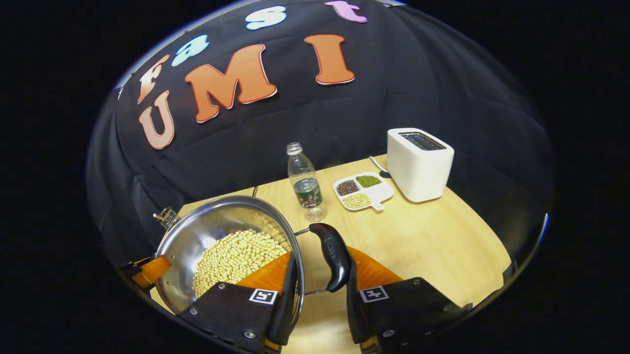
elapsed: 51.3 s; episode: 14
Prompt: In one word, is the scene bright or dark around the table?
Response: Bright

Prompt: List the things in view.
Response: Gripper, pan, beans, bottle, divided dish, toaster, table, letters, black curtain

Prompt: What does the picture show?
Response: A fisheye view of a gripper holding the black handle of a metal pan of yellow beans over a wooden table, with a bottle, a divided dish and a white toaster nearby.

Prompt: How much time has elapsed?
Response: 51.3 s

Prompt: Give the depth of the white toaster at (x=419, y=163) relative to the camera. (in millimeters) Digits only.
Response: 290

